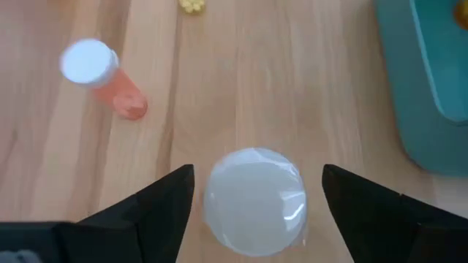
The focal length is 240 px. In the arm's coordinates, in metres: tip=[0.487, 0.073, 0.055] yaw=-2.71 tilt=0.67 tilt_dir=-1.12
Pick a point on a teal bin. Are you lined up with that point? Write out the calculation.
Teal bin: at (436, 40)
Going straight down, the gripper lands at: (258, 172)
Offset right in the image ≈ 0.158 m
Offset up in the image ≈ 0.119 m
Image right, in the arm's axes = (cos(yaw), sin(yaw)) = (cos(-2.71), sin(-2.71)) = (-0.908, -0.418)
Image up, in the arm's axes = (-sin(yaw), cos(yaw)) = (0.418, -0.908)
Move = offset right · image right + offset up · image up = 0.158 · (-0.908, -0.418) + 0.119 · (0.418, -0.908) = (-0.094, -0.174) m
New position = tip + move = (0.487, 0.073) + (-0.094, -0.174) = (0.393, -0.101) m
Length of the move = √((-0.094)² + (-0.174)²) = 0.198 m
Lined up (within 0.02 m)? 0.198 ≥ 0.02, so no
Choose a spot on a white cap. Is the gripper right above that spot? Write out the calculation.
White cap: at (90, 59)
Going straight down, the gripper lands at: (258, 172)
Offset right in the image ≈ -0.086 m
Offset up in the image ≈ 0.058 m
Image right, in the arm's axes = (cos(yaw), sin(yaw)) = (cos(-2.71), sin(-2.71)) = (-0.908, -0.418)
Image up, in the arm's axes = (-sin(yaw), cos(yaw)) = (0.418, -0.908)
Move = offset right · image right + offset up · image up = -0.086 · (-0.908, -0.418) + 0.058 · (0.418, -0.908) = (0.102, -0.017) m
New position = tip + move = (0.487, 0.073) + (0.102, -0.017) = (0.589, 0.056) m
Length of the move = √(0.102² + (-0.017)²) = 0.103 m
Lined up (within 0.02 m)? 0.103 ≥ 0.02, so no
